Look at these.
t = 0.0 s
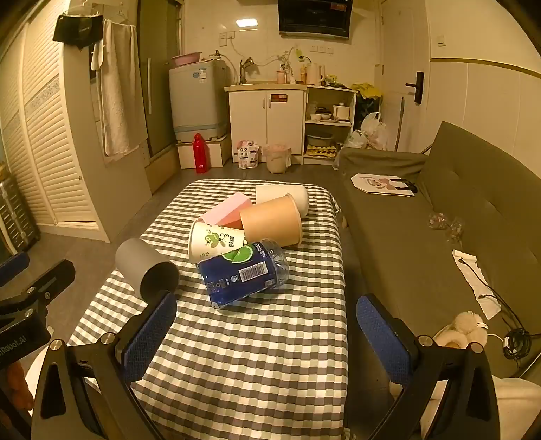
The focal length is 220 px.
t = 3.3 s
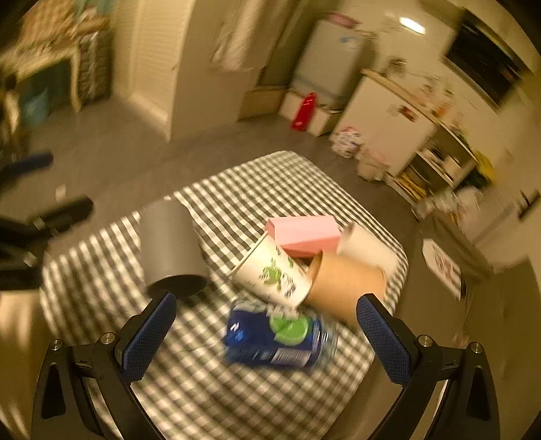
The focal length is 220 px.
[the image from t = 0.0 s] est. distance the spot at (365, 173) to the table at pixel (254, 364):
1170 mm
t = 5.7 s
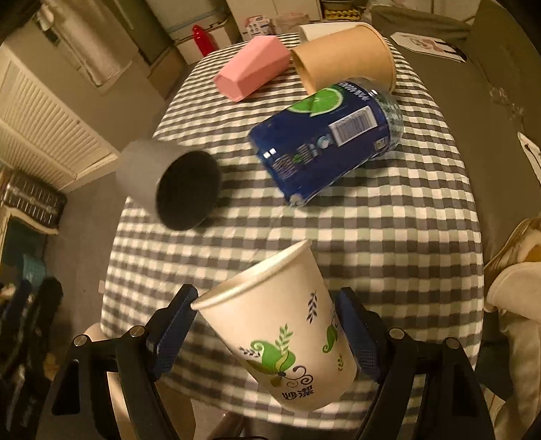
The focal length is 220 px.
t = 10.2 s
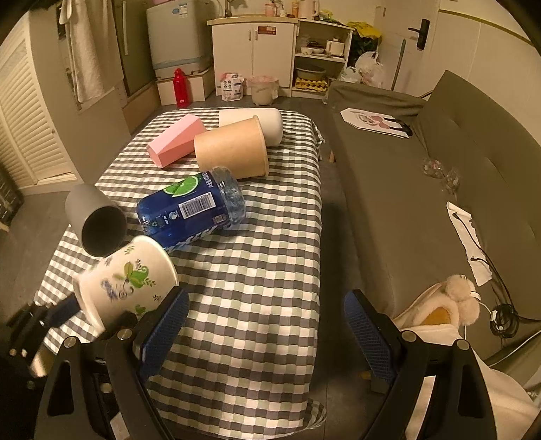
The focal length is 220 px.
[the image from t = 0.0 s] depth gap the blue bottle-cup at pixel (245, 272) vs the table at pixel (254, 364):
48 mm
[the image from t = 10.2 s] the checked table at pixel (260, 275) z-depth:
220 mm
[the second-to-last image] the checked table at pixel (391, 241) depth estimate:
144 mm
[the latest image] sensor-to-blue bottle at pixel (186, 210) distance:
199 mm
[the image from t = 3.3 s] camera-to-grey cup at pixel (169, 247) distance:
190 mm
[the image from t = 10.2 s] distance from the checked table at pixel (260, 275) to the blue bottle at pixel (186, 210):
99 mm
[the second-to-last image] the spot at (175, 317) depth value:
79 mm
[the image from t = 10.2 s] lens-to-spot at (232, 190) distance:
214 mm
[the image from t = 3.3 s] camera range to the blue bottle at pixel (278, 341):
173 mm
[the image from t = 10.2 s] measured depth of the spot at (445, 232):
525 mm
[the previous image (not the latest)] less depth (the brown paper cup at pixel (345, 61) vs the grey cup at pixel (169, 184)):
the brown paper cup
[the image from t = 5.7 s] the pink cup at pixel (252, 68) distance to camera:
213 mm
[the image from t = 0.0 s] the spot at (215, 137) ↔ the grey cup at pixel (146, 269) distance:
1924 mm
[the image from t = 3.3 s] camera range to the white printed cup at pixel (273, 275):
222 mm
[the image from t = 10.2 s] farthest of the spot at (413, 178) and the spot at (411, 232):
the spot at (413, 178)
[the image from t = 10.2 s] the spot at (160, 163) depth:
308 mm
